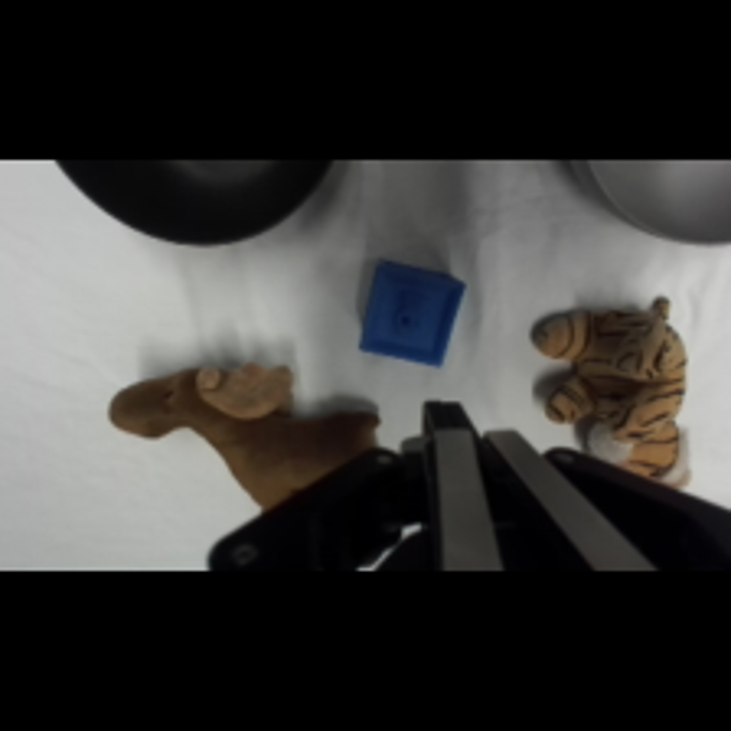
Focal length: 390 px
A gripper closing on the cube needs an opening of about 6 centimetres.
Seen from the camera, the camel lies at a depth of 26 centimetres.
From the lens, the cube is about 25 centimetres away.
